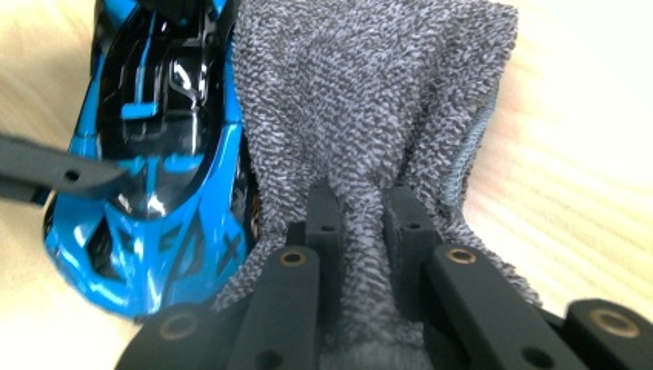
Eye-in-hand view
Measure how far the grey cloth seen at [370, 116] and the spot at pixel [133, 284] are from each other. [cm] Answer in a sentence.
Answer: The segment joining the grey cloth seen at [370, 116] and the spot at pixel [133, 284] has a length of 8.8 centimeters.
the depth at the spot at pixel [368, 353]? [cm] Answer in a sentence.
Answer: The spot at pixel [368, 353] lies at roughly 6.4 centimeters from the camera.
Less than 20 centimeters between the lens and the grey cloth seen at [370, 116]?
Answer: Yes.
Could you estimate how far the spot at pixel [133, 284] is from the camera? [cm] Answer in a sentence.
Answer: The spot at pixel [133, 284] appears at a camera distance of 10.3 centimeters.
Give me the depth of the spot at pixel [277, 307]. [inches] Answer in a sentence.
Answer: Measured from the camera, the spot at pixel [277, 307] is 2.1 inches away.
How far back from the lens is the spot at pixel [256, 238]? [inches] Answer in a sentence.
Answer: From where the picture was taken, the spot at pixel [256, 238] is about 3.7 inches away.
